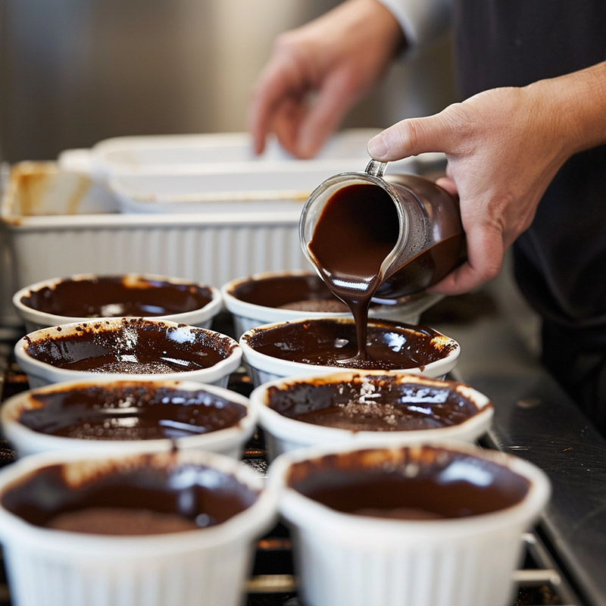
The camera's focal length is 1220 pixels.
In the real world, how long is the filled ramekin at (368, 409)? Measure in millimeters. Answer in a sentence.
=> That's around 96 mm.
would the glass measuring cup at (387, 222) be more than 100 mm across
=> nope
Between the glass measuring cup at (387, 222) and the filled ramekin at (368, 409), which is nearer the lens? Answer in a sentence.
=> The filled ramekin is closer to the camera.
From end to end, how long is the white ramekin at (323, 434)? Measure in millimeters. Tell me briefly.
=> 89 mm end to end.
